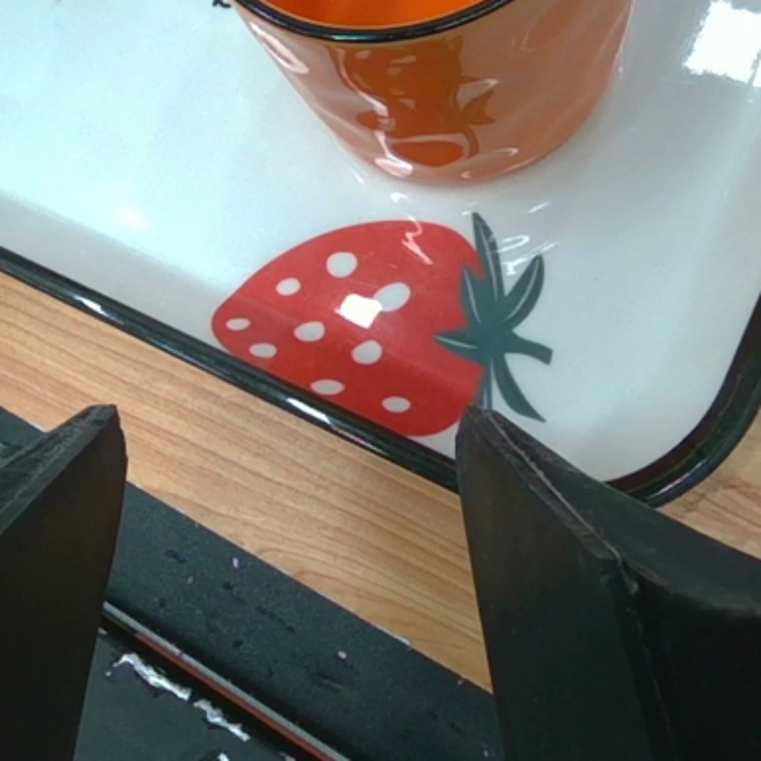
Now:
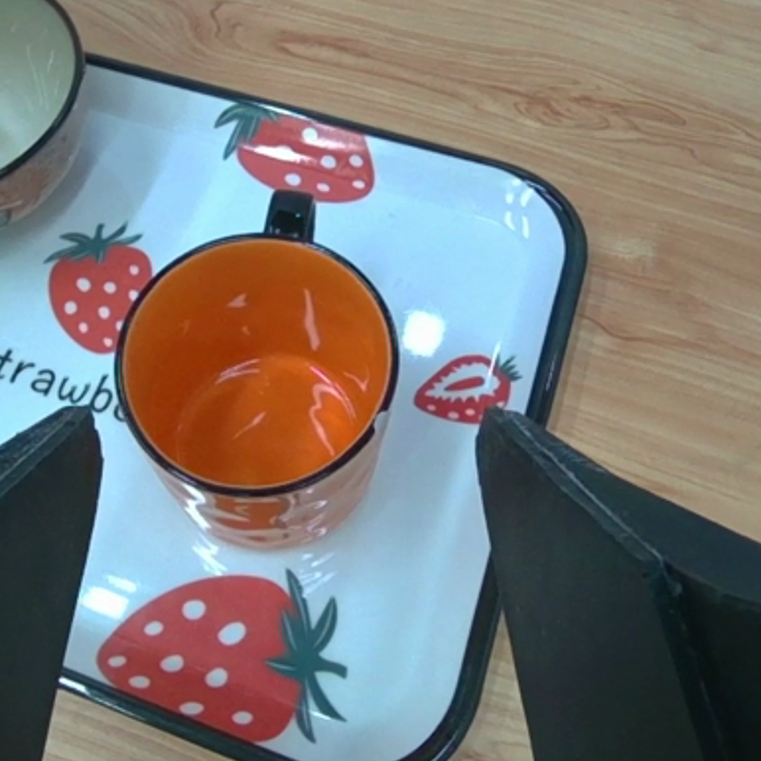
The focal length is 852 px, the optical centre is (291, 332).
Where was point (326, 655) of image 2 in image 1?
[522, 332]
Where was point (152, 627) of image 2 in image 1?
[286, 285]
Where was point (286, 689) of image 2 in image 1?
[462, 373]
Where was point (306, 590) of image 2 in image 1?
[501, 245]
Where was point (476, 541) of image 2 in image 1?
out of view
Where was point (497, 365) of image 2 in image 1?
out of view
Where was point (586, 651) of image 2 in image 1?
on the gripper
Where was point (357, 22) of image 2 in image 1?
out of view
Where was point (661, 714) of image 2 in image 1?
on the gripper
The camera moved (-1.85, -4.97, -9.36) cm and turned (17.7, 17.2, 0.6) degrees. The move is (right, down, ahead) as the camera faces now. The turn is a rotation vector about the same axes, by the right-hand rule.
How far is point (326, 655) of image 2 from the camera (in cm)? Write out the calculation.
In image 1: (522, 332)
Lens distortion: small
Without the rotation = (522, 332) rotated by (-17.7, -17.2, -0.6) degrees = (265, 600)
Disparity in x = 265 − 326 = -61 px
Pixels from centre = 265 − 291 = -26 px
Depth = (focal length × move right − pixels from centre × move ahead) ÷ disparity = (852 × (-1.85) − (-26) × (-9.36)) ÷ (-61) = (-1576.2 − 243.36) ÷ (-61) = -1819.56 ÷ (-61) = 29.8 cm
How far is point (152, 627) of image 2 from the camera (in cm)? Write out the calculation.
In image 1: (286, 285)
Lens distortion: small
Without the rotation = (286, 285) rotated by (-17.7, -17.2, -0.6) degrees = (16, 561)
Disparity in x = 16 − 152 = -136 px
Pixels from centre = 16 − 291 = -275 px
Depth = (focal length × move right − pixels from centre × move ahead) ÷ disparity = (852 × (-1.85) − (-275) × (-9.36)) ÷ (-136) = (-1576.2 − 2574) ÷ (-136) = -4150.2 ÷ (-136) = 30.5 cm
